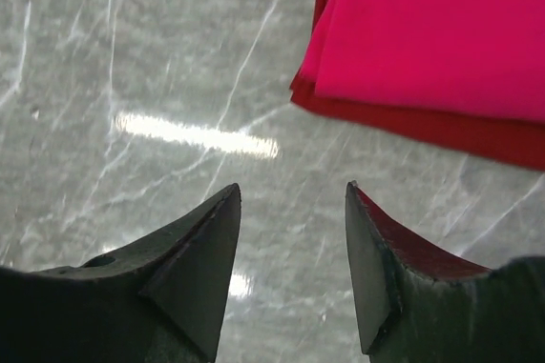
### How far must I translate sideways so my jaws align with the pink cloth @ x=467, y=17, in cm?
That's 12.9cm right.

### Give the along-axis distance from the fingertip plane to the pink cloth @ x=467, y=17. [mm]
182mm along the approach axis.

